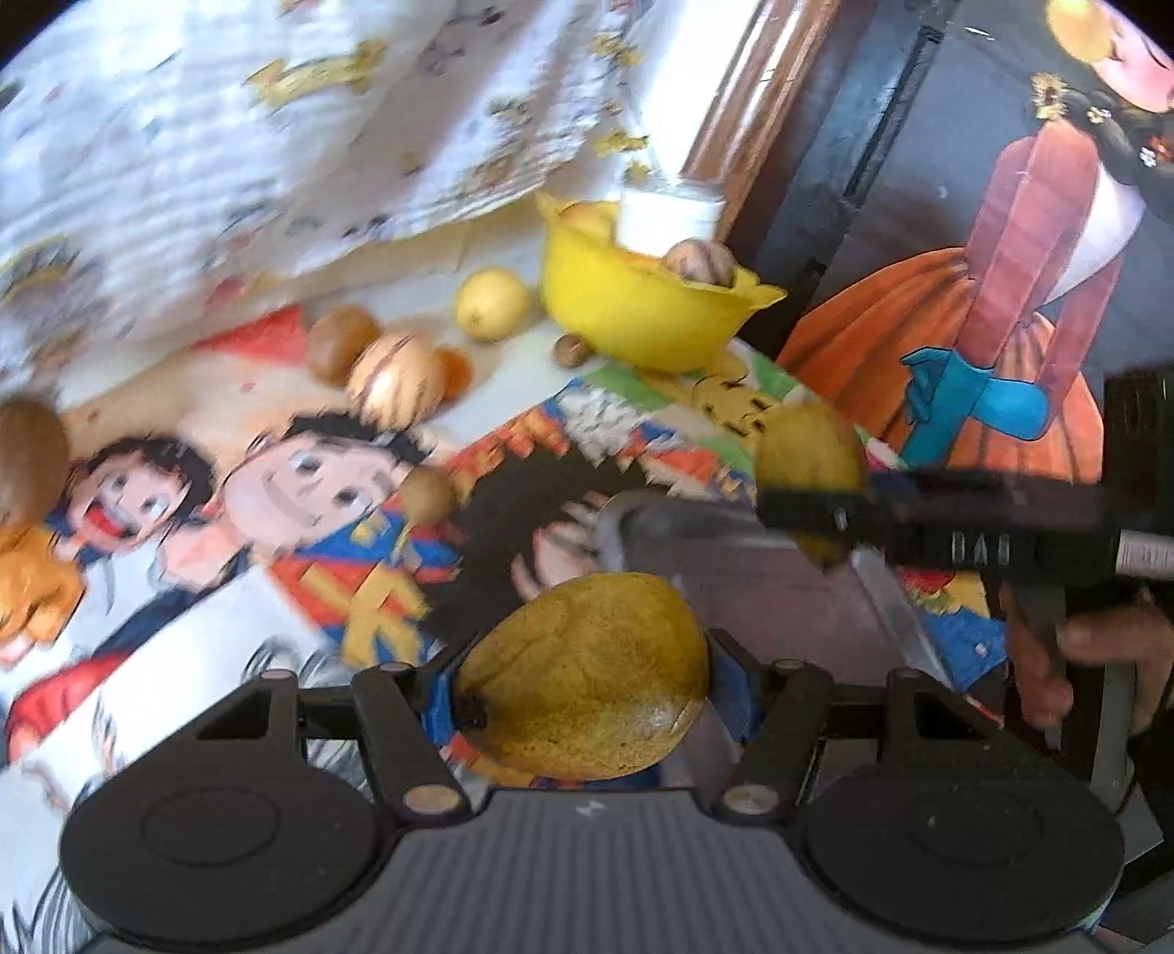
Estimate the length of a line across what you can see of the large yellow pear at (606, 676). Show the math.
Real size: about 5.7 cm
Edges: (456, 676), (707, 676)
Apparent size = 707 - 456 = 251 px
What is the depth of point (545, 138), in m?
0.346
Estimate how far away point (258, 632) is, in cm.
15.9
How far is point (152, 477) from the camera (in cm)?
18.9
